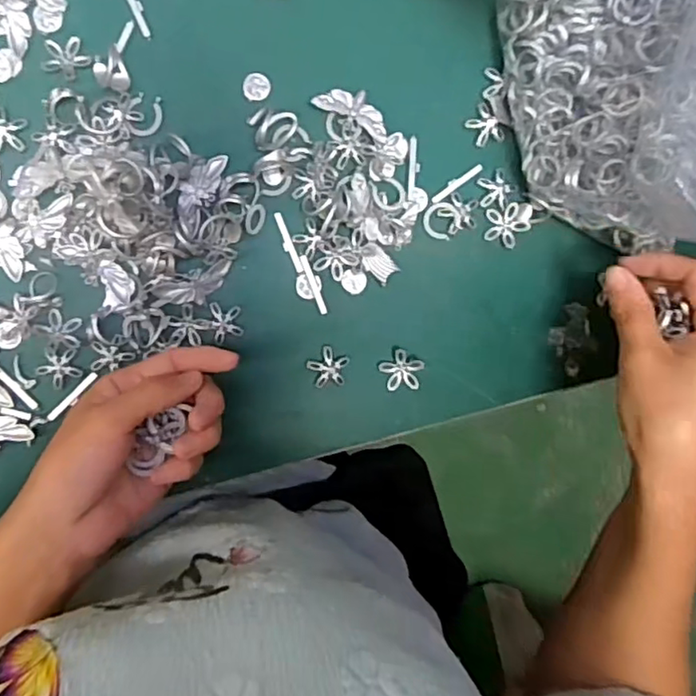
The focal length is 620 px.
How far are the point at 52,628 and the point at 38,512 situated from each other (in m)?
0.063

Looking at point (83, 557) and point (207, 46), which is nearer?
point (83, 557)

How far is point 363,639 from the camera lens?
23.2 cm

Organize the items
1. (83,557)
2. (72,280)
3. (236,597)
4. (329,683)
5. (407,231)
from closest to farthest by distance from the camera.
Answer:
(329,683) → (236,597) → (83,557) → (72,280) → (407,231)

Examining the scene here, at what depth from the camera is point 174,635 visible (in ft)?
0.742

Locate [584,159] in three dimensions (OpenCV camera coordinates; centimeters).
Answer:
(12.8, -10.4, 35.3)

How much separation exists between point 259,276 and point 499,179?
0.158m

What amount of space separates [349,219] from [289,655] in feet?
0.765

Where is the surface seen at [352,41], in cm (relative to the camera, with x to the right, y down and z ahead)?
(0.1, -17.9, 35.9)

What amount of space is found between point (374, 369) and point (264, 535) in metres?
0.126

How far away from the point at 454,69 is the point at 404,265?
12.0cm

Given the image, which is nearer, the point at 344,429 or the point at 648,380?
the point at 648,380

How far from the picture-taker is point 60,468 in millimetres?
279

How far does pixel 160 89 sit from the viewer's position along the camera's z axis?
337 mm

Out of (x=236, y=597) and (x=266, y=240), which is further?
(x=266, y=240)

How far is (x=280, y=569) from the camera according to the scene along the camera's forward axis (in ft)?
0.855

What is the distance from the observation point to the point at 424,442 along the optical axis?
1279 millimetres

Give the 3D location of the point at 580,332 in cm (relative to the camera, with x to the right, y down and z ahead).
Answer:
(14.6, -1.1, 41.2)

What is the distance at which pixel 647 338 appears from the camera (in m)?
0.331

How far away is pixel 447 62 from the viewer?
372mm

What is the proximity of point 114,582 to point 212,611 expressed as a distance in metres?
0.136

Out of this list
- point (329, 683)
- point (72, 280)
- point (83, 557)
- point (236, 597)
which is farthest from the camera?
point (72, 280)

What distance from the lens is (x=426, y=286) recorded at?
383mm
